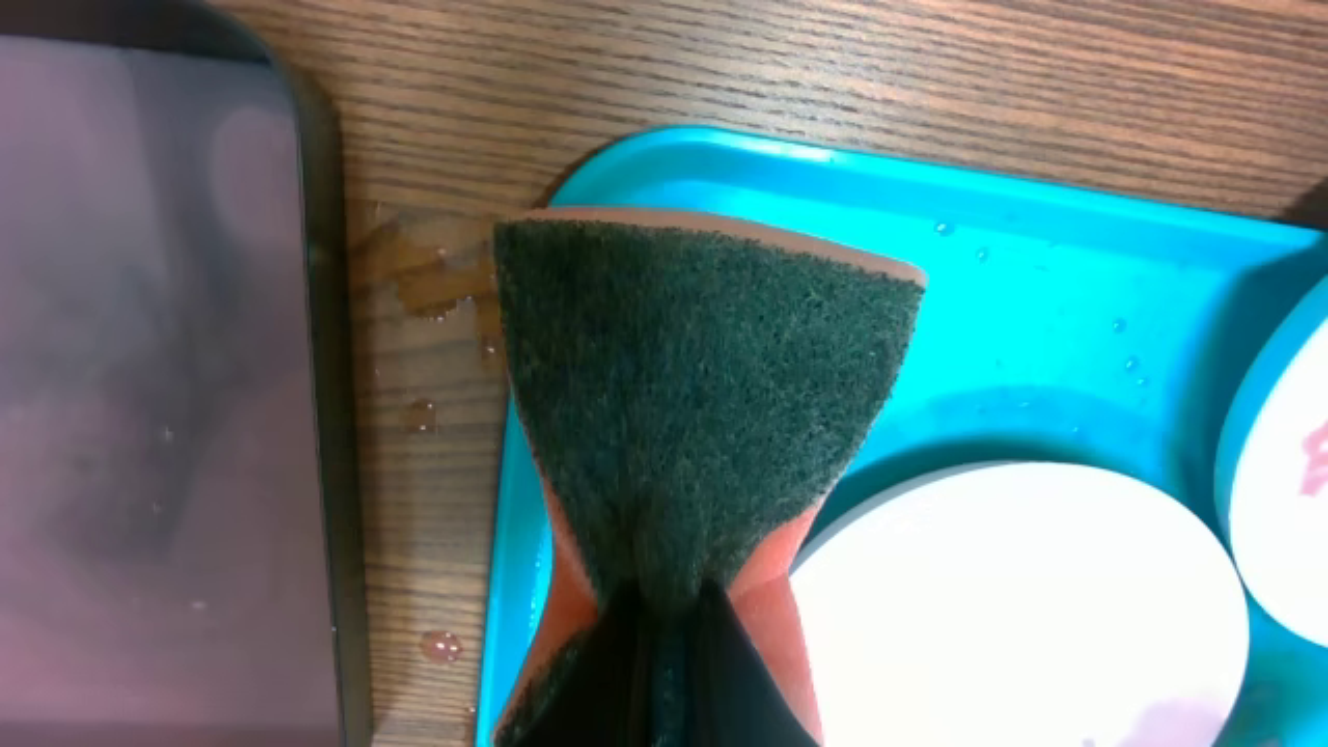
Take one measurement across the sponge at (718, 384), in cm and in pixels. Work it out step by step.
Real size ≈ 5.3 cm
Edge pixels: (705, 217), (735, 604)
Size in pixels = √((735 - 705)² + (604 - 217)²) = 388 px
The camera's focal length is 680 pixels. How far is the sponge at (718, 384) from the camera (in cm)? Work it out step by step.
Distance from the camera = focal length × real size / size in pixels = 680 × 5.3 / 388 = 9.3 cm
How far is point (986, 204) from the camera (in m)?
0.202
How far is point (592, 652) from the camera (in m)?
0.071
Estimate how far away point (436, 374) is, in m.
0.218
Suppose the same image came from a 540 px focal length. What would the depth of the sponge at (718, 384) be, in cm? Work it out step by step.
Distance from the camera = focal length × real size / size in pixels = 540 × 5.3 / 388 = 7.4 cm
